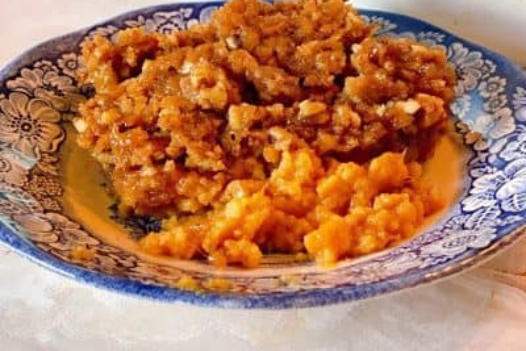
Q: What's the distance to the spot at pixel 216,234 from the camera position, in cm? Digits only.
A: 43.9
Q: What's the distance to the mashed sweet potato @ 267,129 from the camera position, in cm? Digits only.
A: 46.5
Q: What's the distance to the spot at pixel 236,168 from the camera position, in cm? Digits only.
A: 46.0
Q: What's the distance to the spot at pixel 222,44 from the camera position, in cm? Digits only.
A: 48.4
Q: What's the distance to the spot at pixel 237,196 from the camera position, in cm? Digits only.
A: 44.8
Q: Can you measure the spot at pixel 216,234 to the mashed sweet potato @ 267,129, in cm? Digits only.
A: 3.7
